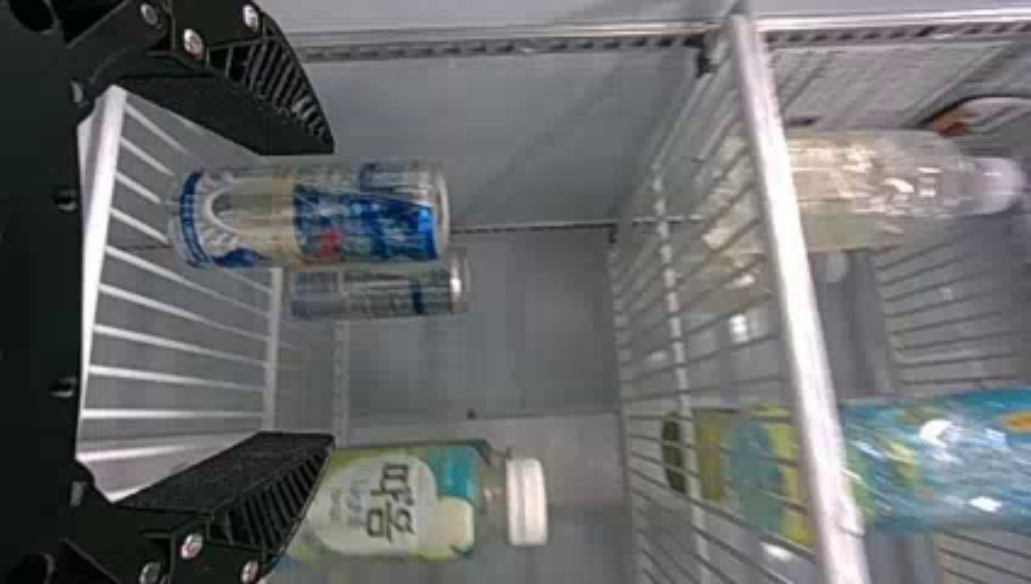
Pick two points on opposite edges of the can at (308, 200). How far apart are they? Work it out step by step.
Actual span ≈ 5.1 cm
Opposite edges: (307, 165), (310, 264)
Span in pixels = √((310 - 307)² + (264 - 165)²) = 99 px
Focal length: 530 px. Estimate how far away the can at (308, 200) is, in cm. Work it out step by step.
Distance from the camera = focal length · actual span / span in pixels = 530 · 5.1 / 99 = 27.3 cm
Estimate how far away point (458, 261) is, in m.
0.396
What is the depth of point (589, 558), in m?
0.507
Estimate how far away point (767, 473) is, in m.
0.254
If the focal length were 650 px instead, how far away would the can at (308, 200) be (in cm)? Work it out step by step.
Distance from the camera = focal length · actual span / span in pixels = 650 · 5.1 / 99 = 33.5 cm
